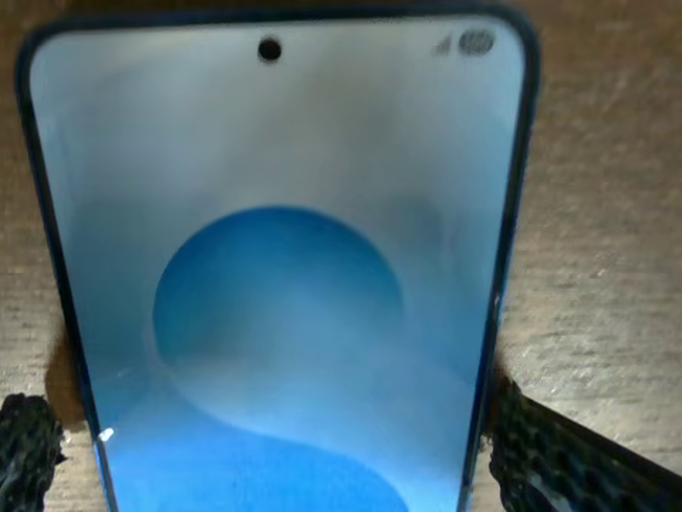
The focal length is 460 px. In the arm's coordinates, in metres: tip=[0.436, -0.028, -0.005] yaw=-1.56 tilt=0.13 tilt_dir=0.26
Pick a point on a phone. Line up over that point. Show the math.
Phone: pixel (279, 151)
Spot straight below the gripper: (273, 420)
Error right in the image: about 0.001 m
Error up in the image: about 0.055 m
Image right, in the arm's axes = (cos(yaw), sin(yaw)) = (cos(-1.56), sin(-1.56)) = (0.011, -1.000)
Image up, in the arm's axes = (-sin(yaw), cos(yaw)) = (1.000, 0.011)
Move = error right * image right + error up * image up = 0.001 * (0.011, -1.000) + 0.055 * (1.000, 0.011) = (0.055, 0.000) m
Goal = tip + move = (0.436, -0.028) + (0.055, 0.000) = (0.491, -0.028) m
Distance to move = sqrt(0.055^2 + 0.000^2) = 0.055 m
Already lined up (within 0.02 m)? 0.055 >= 0.02, so no
